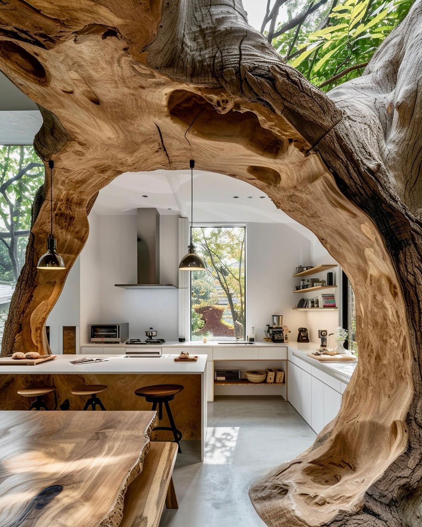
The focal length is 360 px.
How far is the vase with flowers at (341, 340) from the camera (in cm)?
403.5
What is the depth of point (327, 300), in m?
4.684
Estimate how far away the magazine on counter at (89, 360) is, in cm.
371.7
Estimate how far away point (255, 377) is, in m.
5.379
